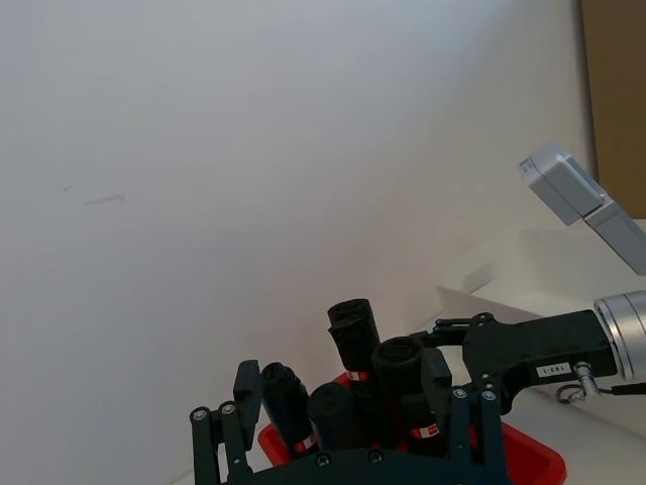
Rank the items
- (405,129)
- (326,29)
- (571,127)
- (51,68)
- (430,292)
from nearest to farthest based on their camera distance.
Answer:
(51,68), (326,29), (405,129), (430,292), (571,127)

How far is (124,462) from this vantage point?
17.84 inches

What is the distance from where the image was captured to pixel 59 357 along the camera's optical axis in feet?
1.357

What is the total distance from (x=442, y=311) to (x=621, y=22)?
58.8cm

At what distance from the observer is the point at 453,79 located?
630 mm

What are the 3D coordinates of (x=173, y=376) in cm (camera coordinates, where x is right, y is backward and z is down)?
(-18.1, -47.1, 16.6)

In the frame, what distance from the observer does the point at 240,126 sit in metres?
0.483

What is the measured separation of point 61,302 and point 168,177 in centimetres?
17.2

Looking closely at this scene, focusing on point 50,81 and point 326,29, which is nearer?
point 50,81

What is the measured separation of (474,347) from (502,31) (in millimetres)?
596

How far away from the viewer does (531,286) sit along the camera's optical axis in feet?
1.993

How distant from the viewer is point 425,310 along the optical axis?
2.128ft

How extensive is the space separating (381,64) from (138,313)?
1.501ft

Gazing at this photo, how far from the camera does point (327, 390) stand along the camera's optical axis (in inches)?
11.88

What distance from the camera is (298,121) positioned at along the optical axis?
0.517 m

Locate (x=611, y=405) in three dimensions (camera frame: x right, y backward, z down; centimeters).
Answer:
(26.7, -36.8, 15.8)

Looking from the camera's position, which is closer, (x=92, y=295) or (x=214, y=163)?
(x=92, y=295)

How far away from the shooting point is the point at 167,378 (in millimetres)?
468

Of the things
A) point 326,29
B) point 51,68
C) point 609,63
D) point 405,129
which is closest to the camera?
point 51,68

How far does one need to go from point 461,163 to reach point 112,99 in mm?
510

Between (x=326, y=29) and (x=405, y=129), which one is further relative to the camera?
(x=405, y=129)

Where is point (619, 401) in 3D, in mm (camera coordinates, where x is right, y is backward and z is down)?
(268, -359, 150)

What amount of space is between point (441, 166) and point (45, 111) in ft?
1.719
